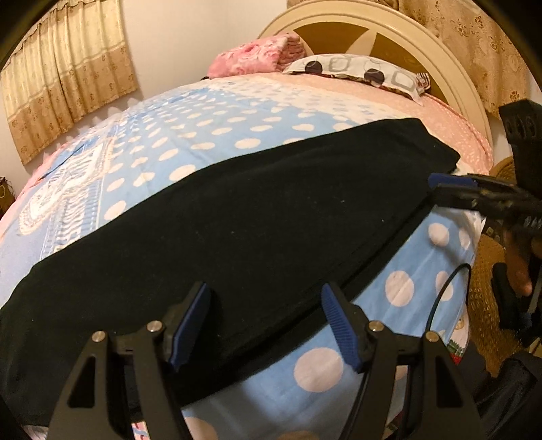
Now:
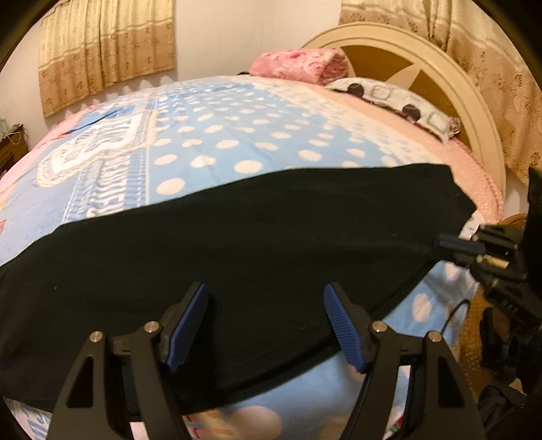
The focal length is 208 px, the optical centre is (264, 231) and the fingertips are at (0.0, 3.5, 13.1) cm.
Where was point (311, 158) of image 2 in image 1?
[249, 145]
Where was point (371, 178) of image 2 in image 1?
[321, 146]
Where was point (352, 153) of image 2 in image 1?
[299, 129]
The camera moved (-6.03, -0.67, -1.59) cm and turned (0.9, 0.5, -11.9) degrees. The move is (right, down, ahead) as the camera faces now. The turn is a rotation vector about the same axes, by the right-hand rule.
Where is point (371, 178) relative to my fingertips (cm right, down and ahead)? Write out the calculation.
Same point in image 1: (321, 146)
Lens distortion: too large to triangulate
Depth ~ 21.8 cm
Right of the camera ~ 12.6 cm
Down from the camera ~ -6.3 cm
Offset = (right, down, depth) - fingertips = (12.6, -6.3, 21.8) - (0.0, 3.5, 13.1) = (12.6, -9.8, 8.7) cm
Between the fingers? no
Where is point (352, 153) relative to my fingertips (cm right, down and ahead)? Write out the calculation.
Same point in image 1: (299, 129)
Lens distortion: too large to triangulate
Depth ~ 28.1 cm
Right of the camera ~ 13.4 cm
Down from the camera ~ -11.9 cm
Offset = (right, down, depth) - fingertips = (13.4, -11.9, 28.1) - (0.0, 3.5, 13.1) = (13.4, -15.4, 15.0) cm
Between the fingers? no
